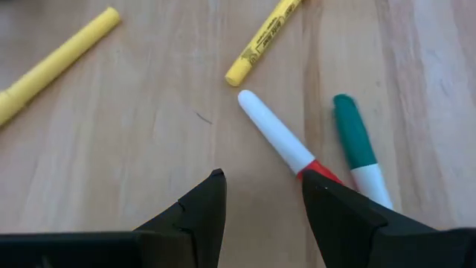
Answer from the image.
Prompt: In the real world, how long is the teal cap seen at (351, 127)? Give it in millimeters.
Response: That's around 39 millimeters.

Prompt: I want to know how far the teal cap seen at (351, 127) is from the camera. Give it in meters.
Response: Around 0.120 meters.

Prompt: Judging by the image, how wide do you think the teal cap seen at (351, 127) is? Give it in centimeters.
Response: I'd put it at 1.3 centimeters.

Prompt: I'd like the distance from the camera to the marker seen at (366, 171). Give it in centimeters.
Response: Close to 11.4 centimeters.

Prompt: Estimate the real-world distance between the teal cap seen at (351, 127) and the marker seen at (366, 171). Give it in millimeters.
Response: About 22 millimeters, straight-line.

